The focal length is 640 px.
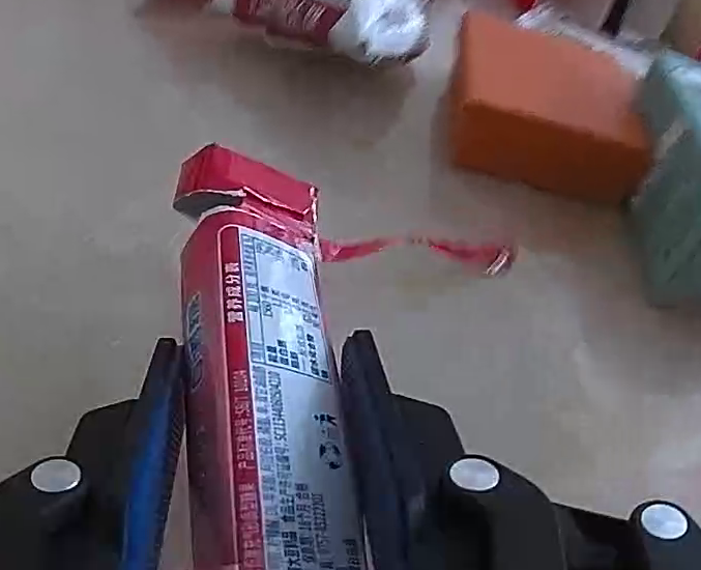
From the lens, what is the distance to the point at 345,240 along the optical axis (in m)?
0.185

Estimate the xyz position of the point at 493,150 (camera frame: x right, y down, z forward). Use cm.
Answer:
(4.9, -4.4, 21.0)

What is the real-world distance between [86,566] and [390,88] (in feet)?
0.702

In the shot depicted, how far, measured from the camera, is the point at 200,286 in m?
0.112

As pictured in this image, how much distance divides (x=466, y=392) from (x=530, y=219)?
74 mm

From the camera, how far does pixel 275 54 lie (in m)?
0.243

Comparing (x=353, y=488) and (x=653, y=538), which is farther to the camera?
(x=353, y=488)

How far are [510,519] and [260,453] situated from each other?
0.121ft

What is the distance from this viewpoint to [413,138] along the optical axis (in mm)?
224

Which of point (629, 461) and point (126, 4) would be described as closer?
point (629, 461)

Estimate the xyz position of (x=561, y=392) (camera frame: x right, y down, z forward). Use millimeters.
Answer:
(58, 30, 165)

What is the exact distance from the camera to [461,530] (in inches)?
2.98

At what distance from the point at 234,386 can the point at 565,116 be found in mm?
157

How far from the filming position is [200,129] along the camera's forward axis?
0.672ft

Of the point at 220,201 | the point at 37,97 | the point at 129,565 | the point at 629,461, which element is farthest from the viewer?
the point at 37,97

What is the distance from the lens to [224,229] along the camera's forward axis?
0.118 meters

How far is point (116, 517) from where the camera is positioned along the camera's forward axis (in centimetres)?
7.3

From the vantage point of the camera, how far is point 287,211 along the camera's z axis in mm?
132

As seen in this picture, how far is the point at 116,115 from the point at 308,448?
0.154 m

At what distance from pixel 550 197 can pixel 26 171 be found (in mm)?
176

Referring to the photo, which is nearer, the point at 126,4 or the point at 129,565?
the point at 129,565

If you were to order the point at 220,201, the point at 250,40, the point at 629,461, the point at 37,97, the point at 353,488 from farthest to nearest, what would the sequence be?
the point at 250,40
the point at 37,97
the point at 629,461
the point at 220,201
the point at 353,488

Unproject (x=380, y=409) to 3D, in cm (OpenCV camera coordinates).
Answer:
(0.5, 1.9, 9.5)
